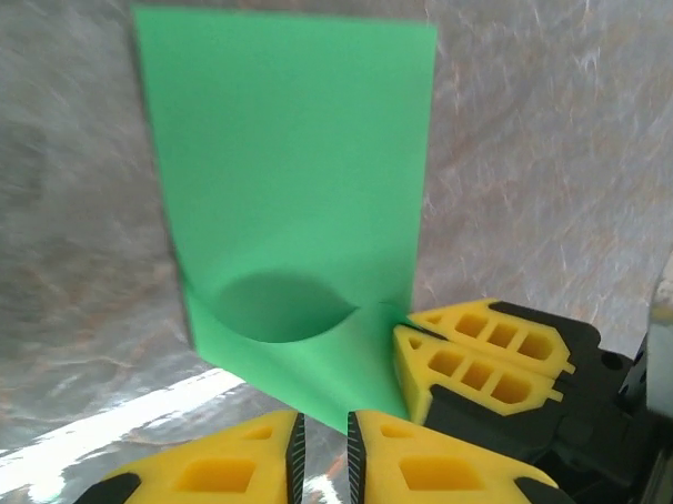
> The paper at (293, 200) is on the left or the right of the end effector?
The answer is left.
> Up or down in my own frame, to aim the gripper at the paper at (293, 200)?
You'd move up.
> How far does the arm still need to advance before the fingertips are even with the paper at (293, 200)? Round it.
7 cm along the approach axis.
